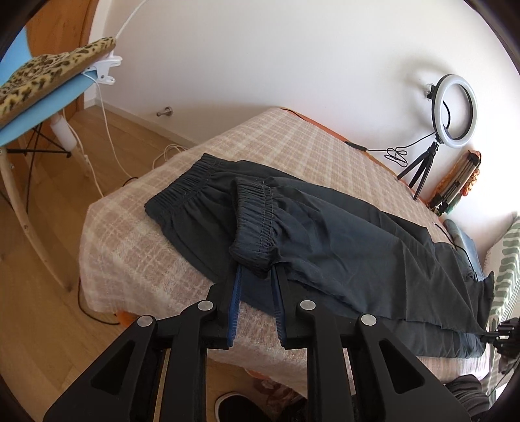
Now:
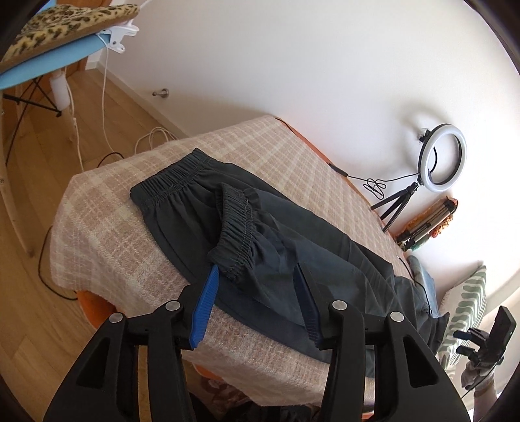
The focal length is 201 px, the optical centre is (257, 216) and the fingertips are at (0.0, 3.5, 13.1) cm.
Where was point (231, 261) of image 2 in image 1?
[253, 248]
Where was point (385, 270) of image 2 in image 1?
[421, 236]
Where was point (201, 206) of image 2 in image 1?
[217, 208]
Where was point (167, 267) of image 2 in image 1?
[192, 274]
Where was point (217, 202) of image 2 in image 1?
[233, 201]
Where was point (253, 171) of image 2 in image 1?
[268, 164]
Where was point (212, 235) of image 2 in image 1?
[232, 233]
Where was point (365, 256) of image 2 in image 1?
[398, 225]
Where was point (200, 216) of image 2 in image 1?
[218, 217]
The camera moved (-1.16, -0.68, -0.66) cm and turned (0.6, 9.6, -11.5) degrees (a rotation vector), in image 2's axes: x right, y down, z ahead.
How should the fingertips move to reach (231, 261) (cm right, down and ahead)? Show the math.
In image 1: (253, 248)
Lens distortion: small
With the camera's turn undone = (253, 248) rotated by (-0.6, -9.6, 11.5) degrees = (212, 246)
Parallax in x = 212 − 231 = -19 px
Pixels from centre = 212 − 257 = -45 px
Depth = (focal length × move right − pixels from centre × move ahead) / parallax = (201 × (-1.16) − (-45) × (-0.66)) / (-19) = (-233.16 − 29.7) / (-19) = -262.86 / (-19) = 13.8 cm
Right of the camera = (x − centre x) × depth / focal length = (231 − 257) × 13.8 / 201 = -1.8 cm
Down from the camera = (y − centre y) × depth / focal length = (261 − 216) × 13.8 / 201 = 3.1 cm
From the fingertips = (right, down, depth) − fingertips = (-1.8, 3.1, 13.8) − (0.0, 3.5, 13.1) = (-1.8, -0.4, 0.7) cm
Would the fingertips close on that exact spot? maybe
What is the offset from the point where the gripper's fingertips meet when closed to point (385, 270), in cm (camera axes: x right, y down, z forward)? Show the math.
In image 1: (421, 236)
Lens distortion: too large to triangulate
Depth ≈ 27.0 cm
Right of the camera ≈ 21.0 cm
Down from the camera ≈ 9.0 cm
From the fingertips = (right, down, depth) − fingertips = (21.0, 9.0, 27.0) − (0.0, 3.5, 13.1) = (21.0, 5.5, 13.9) cm
Would the fingertips close on that exact spot? no
